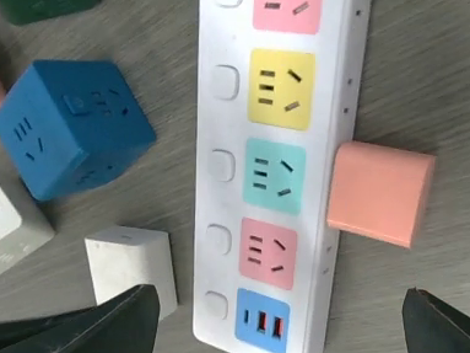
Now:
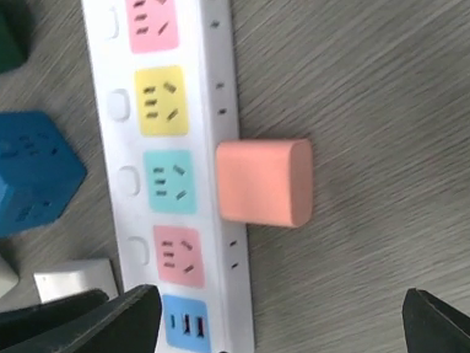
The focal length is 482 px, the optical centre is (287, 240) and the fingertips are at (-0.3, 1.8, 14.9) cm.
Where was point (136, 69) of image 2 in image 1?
[255, 47]
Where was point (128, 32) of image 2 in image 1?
[253, 3]
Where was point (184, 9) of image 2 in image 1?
out of view
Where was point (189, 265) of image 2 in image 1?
[278, 264]
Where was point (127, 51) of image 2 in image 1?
[247, 24]
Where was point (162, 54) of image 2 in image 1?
[292, 37]
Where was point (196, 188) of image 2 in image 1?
[304, 189]
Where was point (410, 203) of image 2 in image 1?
out of view
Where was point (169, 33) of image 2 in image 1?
[307, 16]
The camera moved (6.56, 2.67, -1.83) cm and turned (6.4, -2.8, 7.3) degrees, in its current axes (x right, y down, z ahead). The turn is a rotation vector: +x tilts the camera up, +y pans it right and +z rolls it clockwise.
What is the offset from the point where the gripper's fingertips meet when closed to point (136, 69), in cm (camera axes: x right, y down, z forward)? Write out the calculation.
In image 1: (255, 47)
Lens distortion: small
With the camera's turn undone = (255, 47) rotated by (-6.4, 2.8, -7.3) degrees = (259, 111)
Shift in x = 259 - 136 = 123 px
Pixels from centre = 259 - 287 = -28 px
Depth = (focal length · move right - pixels from centre · move ahead) / shift = (482 · 6.56 - (-28) · (-1.83)) / 123 = (3161.92 - 51.24) / 123 = 3110.68 / 123 = 25.3 cm
Right of the camera = (x - centre x) · depth / focal length = (136 - 287) · 25.3 / 482 = -7.9 cm
Down from the camera = (y - centre y) · depth / focal length = (69 - 240) · 25.3 / 482 = -9.0 cm
From the fingertips = (right, down, depth) - fingertips = (-7.9, -9.0, 25.3) - (-0.3, 1.8, 14.9) = (-7.6, -10.8, 10.4) cm
Between the fingers? no
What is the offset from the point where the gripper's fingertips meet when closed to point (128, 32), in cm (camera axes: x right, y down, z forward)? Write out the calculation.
In image 1: (253, 3)
Lens distortion: small
With the camera's turn undone = (253, 3) rotated by (-6.4, 2.8, -7.3) degrees = (253, 72)
Shift in x = 253 - 128 = 125 px
Pixels from centre = 253 - 287 = -34 px
Depth = (focal length · move right - pixels from centre · move ahead) / shift = (482 · 6.56 - (-34) · (-1.83)) / 125 = (3161.92 - 62.22) / 125 = 3099.7 / 125 = 24.8 cm
Right of the camera ≈ -8.3 cm
Down from the camera ≈ -10.8 cm
From the fingertips = (right, down, depth) - fingertips = (-8.3, -10.8, 24.8) - (-0.3, 1.8, 14.9) = (-8.0, -12.6, 9.9) cm
Between the fingers? no
